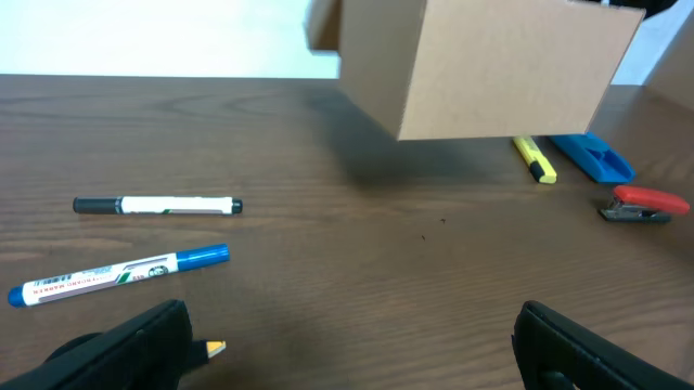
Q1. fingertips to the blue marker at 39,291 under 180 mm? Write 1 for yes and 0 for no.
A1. 0

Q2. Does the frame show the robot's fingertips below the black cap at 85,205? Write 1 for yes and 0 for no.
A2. 1.

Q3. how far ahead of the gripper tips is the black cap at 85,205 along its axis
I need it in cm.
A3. 19.6 cm.

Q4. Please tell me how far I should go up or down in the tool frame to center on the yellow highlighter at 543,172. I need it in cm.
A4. Down 10.0 cm.

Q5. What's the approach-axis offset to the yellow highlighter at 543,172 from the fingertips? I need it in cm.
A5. 34.7 cm.

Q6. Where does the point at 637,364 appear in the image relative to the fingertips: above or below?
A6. Below.

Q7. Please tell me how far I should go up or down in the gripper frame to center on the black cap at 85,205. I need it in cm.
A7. Down 6.8 cm.

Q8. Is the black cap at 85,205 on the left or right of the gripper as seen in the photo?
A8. Left.

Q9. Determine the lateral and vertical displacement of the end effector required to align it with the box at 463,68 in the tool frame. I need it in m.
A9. Right 0.083 m / up 0.043 m.

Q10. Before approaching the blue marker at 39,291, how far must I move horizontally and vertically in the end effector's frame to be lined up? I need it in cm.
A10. Left 20.9 cm / down 9.0 cm.

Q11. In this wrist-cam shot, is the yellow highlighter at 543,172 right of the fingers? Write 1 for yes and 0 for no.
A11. 1

